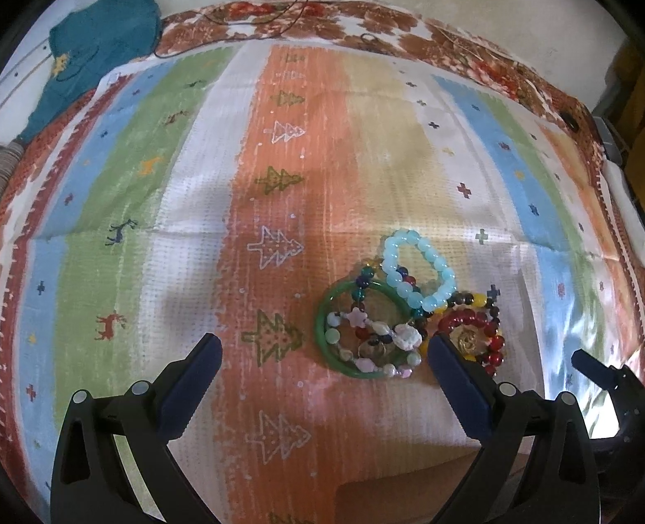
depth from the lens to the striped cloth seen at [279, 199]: 20.4 cm.
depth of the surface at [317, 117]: 25.2 cm.
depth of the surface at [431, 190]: 22.6 cm.
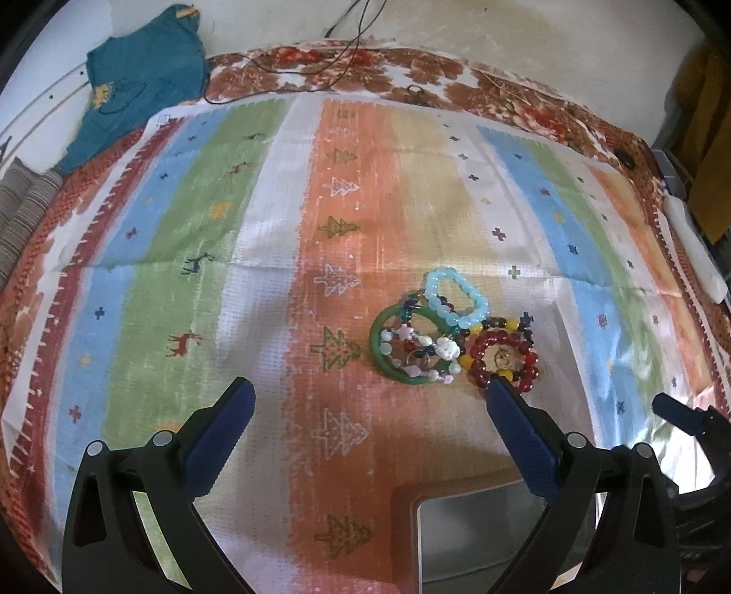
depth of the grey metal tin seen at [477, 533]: 12.0 cm.
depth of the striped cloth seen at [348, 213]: 30.5 cm.
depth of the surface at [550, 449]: 5.9 cm.
